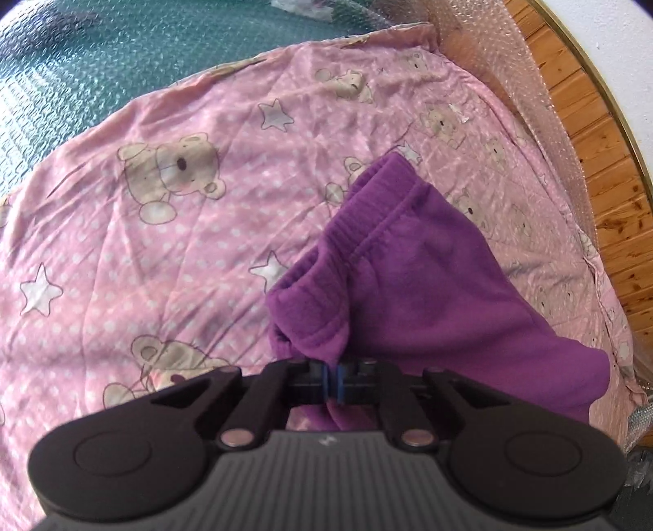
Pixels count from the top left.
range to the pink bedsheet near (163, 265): 5.5 in
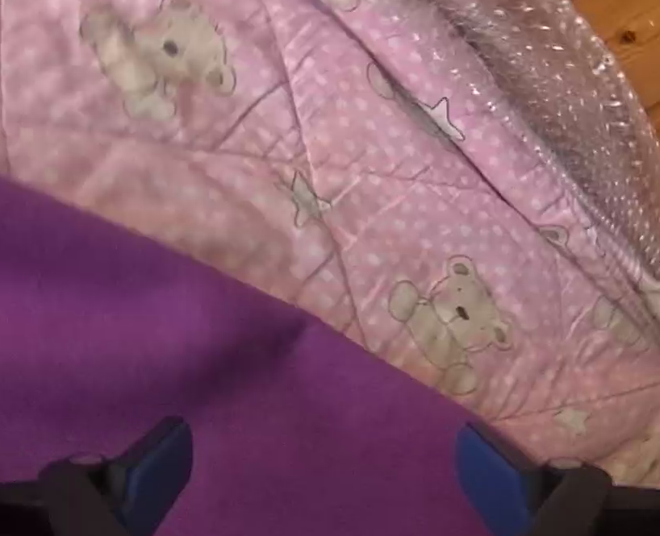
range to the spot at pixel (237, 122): 9.6 in
